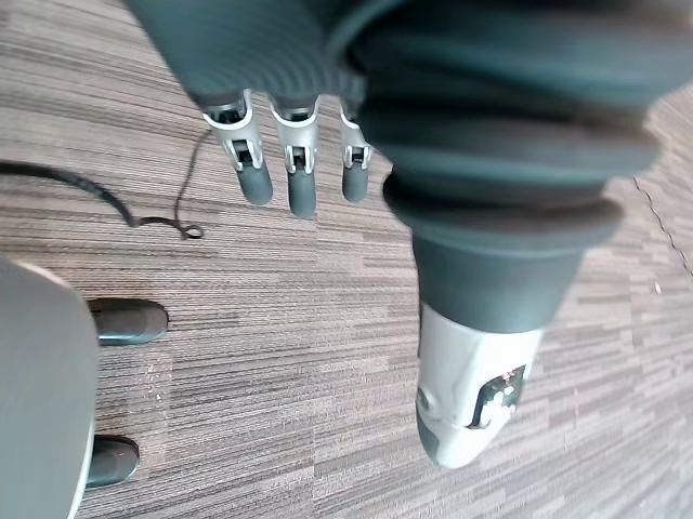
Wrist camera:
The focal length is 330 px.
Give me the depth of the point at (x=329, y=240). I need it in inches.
27.4 inches
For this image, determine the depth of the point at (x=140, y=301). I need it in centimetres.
52.3 centimetres
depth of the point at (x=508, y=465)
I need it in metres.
0.933 metres
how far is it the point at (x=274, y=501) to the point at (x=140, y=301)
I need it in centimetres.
43.0 centimetres
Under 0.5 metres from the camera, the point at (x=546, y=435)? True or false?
False
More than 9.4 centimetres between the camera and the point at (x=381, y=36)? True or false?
False
